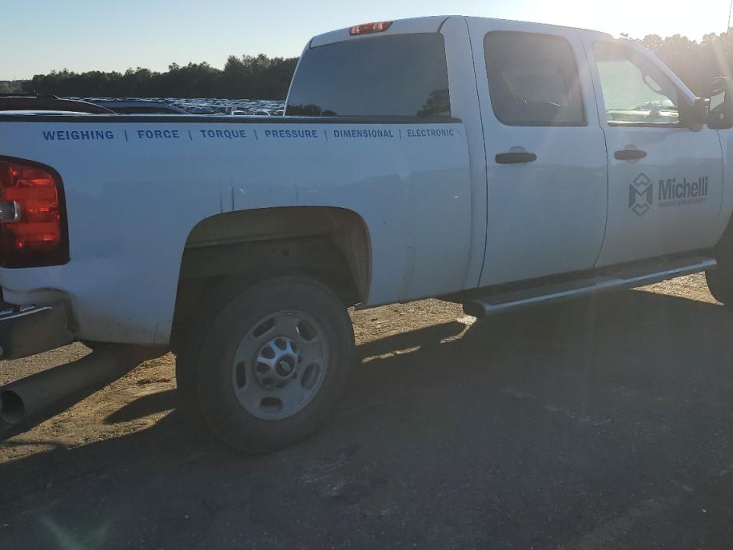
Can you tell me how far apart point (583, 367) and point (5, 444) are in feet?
11.4

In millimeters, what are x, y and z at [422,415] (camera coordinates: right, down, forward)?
(314, 781, 4208)

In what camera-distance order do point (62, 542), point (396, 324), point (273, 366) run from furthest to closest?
1. point (396, 324)
2. point (273, 366)
3. point (62, 542)

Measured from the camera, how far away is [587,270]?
5033 mm

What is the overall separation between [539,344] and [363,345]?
4.25 ft

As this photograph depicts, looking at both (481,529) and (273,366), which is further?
(273,366)

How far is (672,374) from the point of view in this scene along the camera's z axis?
4741 millimetres

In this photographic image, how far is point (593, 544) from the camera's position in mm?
2913

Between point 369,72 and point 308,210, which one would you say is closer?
point 308,210

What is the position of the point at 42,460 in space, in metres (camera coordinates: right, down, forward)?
(-1.60, 0.91, 3.78)

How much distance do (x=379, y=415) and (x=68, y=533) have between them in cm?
173

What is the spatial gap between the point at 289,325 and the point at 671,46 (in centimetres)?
3255

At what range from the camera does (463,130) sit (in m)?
4.10

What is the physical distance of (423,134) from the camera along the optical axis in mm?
3924

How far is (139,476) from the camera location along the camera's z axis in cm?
356

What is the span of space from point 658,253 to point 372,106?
2.41m

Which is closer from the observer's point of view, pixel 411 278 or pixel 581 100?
pixel 411 278

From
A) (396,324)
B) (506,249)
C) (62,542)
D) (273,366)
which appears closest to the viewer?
(62,542)

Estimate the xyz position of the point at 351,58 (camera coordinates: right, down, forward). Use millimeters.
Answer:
(-101, -1442, 4908)

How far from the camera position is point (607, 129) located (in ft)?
15.9

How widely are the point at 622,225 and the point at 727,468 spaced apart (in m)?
1.94

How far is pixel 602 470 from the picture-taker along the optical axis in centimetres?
350

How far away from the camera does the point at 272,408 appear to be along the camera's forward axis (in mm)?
3741
